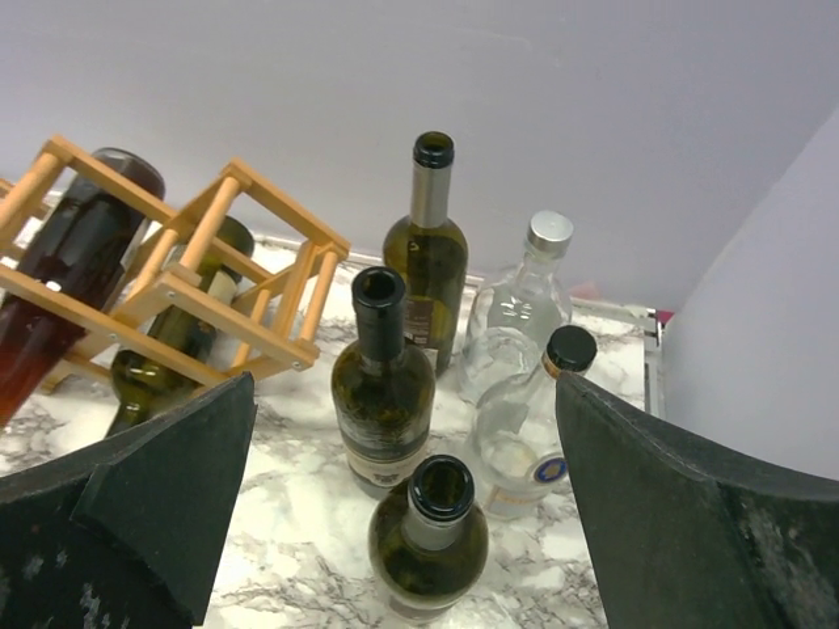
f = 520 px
A graduated filter darkens the photo progressively toward its bottom edge. Which of the dark bottle at column 429, row 536 or the labelled bottle at column 426, row 248 gets darkened more?
the dark bottle
To get the labelled bottle at column 426, row 248 sharp after focusing on the dark bottle at column 429, row 536, would the focus have to move closer in?
no
